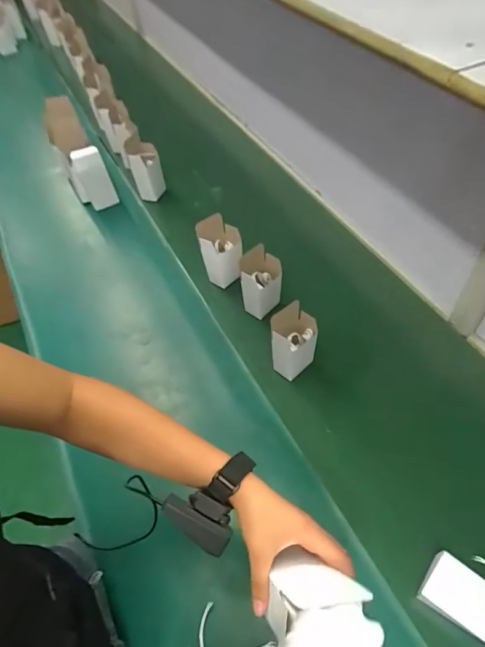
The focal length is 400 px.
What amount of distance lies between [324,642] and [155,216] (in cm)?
111.5

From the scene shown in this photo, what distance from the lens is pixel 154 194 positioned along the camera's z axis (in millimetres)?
1197

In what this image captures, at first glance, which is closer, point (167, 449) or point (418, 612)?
point (167, 449)

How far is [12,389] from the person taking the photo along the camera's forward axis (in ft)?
1.122

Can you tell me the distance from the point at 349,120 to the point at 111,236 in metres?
0.673

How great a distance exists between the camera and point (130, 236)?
112.2 centimetres

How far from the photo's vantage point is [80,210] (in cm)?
226.7

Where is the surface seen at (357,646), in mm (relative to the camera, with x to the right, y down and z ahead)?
(79, 223, 237)

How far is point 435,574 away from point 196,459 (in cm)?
34.8

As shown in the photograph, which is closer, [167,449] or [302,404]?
[167,449]

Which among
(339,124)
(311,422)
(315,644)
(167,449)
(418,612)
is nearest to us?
(315,644)

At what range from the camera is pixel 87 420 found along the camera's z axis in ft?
1.302

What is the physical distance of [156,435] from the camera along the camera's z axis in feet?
1.288

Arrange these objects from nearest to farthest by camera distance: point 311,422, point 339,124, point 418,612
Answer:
point 418,612
point 311,422
point 339,124

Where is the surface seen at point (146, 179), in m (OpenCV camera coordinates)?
(-0.246, -0.371, 1.182)

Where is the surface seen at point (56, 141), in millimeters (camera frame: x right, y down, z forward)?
(-471, -453, 1186)

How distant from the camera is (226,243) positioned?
87.9cm

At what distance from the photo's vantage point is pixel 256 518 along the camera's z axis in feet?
1.154

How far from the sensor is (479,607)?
41.0 cm

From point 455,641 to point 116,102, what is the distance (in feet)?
5.007

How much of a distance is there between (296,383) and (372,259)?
0.385 m

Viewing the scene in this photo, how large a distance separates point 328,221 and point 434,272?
361 millimetres
